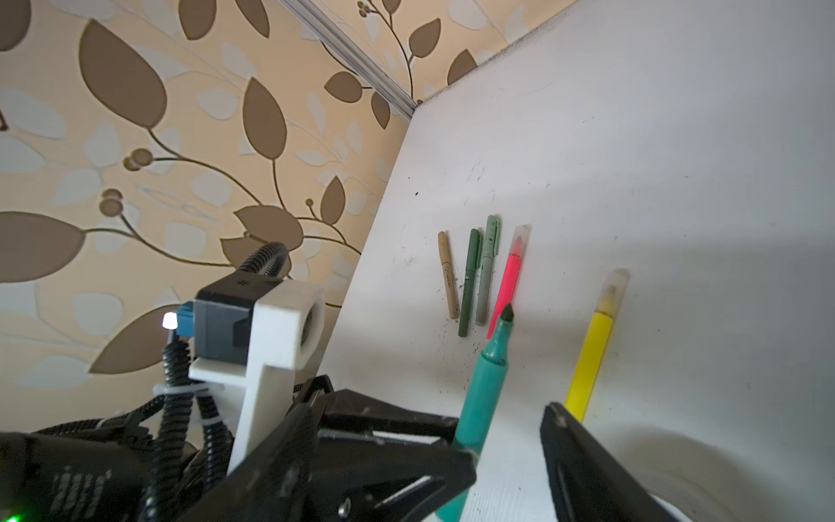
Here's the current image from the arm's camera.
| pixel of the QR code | Not in this picture |
| forward end effector travel left to the green marker @ column 485, row 388 | 3.7 cm |
